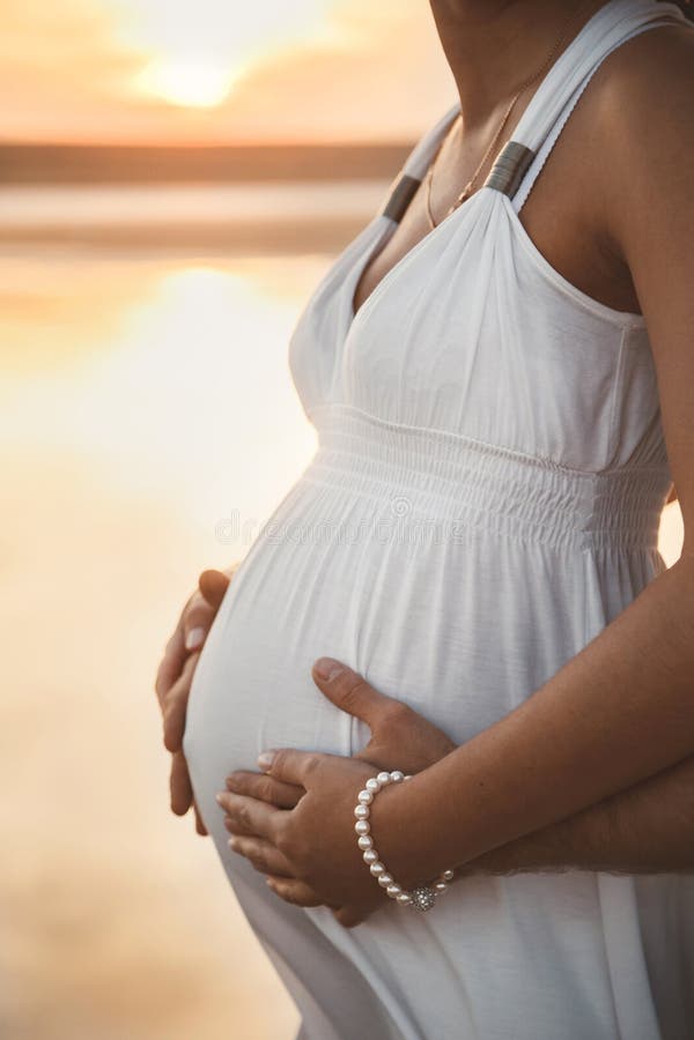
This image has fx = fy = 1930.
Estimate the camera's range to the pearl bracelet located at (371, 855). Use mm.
The depth is 918 mm.
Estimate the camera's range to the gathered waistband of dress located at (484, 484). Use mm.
The depth is 977 mm.
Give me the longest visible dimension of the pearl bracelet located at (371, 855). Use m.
It's about 0.065 m long.
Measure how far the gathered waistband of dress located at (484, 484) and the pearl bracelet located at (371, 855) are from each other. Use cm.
Roughly 19.5 cm in a straight line.
